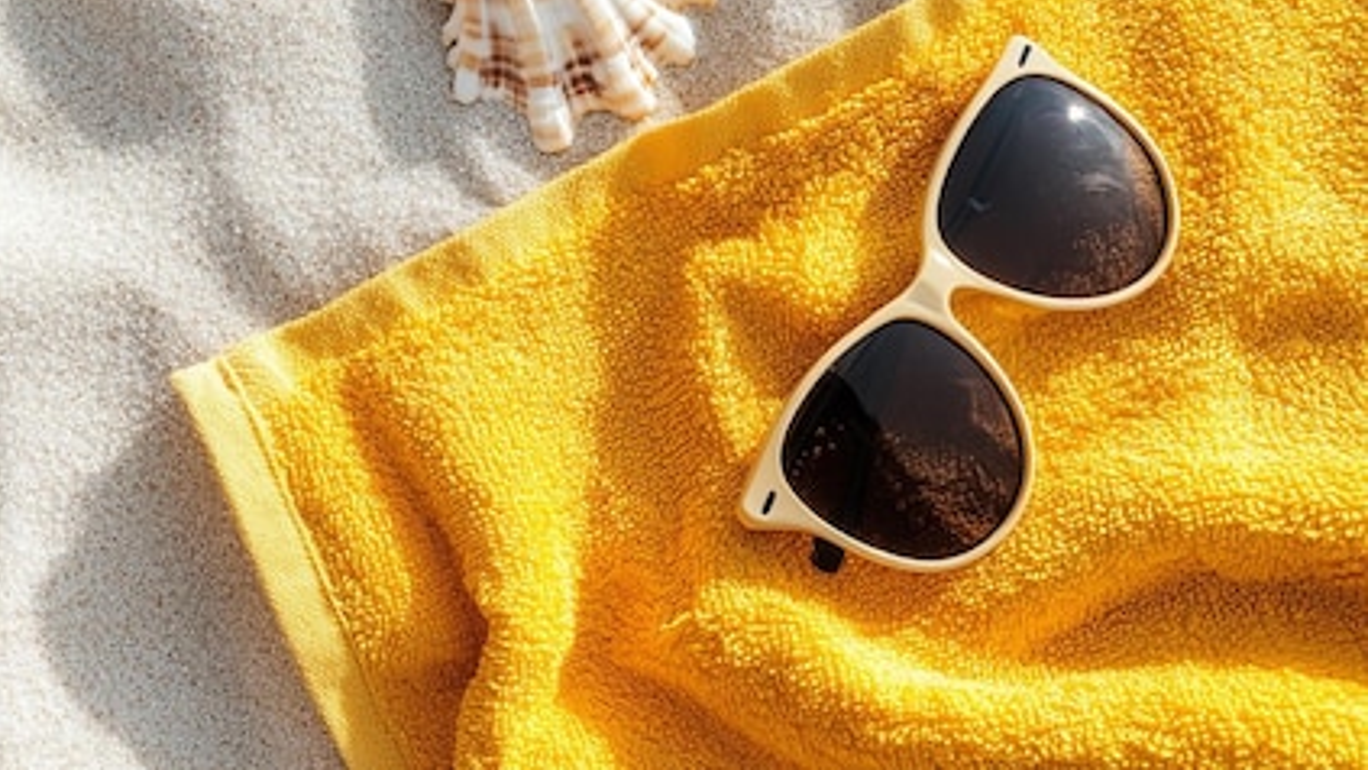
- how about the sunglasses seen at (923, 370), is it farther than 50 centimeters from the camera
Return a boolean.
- true
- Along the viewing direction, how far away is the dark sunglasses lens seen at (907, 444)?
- ~66.3 centimeters
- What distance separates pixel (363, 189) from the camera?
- ~68.9 centimeters
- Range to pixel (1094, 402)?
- ~67.8 centimeters
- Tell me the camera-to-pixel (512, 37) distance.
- ~68.1 centimeters
